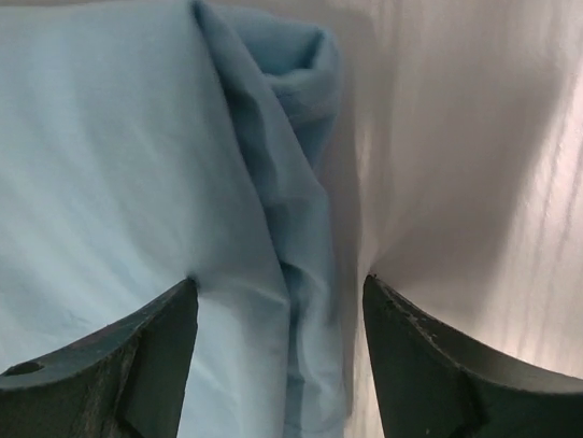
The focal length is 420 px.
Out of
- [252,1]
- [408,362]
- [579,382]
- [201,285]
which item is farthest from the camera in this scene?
[201,285]

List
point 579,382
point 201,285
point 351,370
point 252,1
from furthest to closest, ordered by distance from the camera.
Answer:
point 351,370
point 201,285
point 252,1
point 579,382

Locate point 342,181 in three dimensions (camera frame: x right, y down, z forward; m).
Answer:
(0.016, -0.012, 0.131)

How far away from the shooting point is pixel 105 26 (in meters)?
0.116

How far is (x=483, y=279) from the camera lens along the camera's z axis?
12.8 centimetres

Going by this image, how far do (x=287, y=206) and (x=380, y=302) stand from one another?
0.040 meters

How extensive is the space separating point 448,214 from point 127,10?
105 mm

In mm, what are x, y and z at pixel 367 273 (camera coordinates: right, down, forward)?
(26, 19, 143)

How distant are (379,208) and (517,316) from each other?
0.182ft

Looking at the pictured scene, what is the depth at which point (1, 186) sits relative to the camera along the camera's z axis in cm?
17.5

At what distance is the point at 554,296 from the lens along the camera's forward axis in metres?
0.122

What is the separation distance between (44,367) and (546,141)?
12.1 cm

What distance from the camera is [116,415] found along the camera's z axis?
0.075 metres

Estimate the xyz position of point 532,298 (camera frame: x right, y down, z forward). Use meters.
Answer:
(0.073, 0.024, 0.125)

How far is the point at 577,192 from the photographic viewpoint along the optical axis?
10.7 centimetres

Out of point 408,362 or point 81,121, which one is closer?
point 408,362

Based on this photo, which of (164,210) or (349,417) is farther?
(349,417)

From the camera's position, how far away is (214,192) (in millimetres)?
123

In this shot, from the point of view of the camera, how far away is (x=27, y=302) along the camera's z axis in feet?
0.684

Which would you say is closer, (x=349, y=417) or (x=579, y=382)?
(x=579, y=382)

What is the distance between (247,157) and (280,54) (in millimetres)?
29

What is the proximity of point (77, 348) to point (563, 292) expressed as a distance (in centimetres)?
12.8

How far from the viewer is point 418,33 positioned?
0.342 feet
